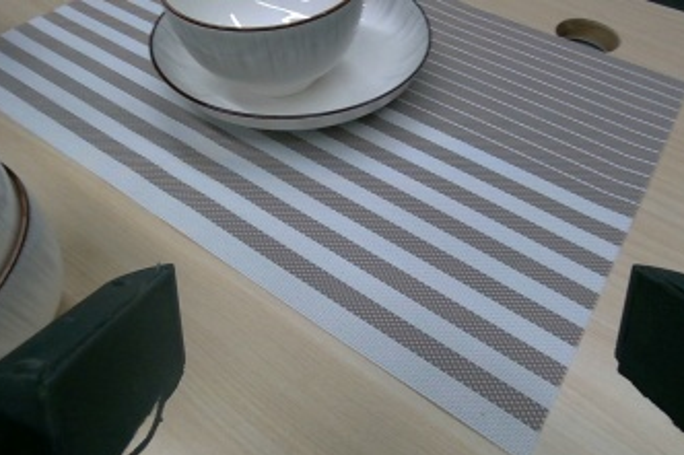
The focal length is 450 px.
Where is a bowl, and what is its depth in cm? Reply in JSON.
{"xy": [268, 44], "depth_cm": 22.5}
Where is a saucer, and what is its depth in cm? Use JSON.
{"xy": [369, 79], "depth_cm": 30.2}
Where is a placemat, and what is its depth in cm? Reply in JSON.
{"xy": [427, 221], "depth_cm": 24.6}
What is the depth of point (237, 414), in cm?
18.8
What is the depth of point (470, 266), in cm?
23.1
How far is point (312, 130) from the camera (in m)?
0.284
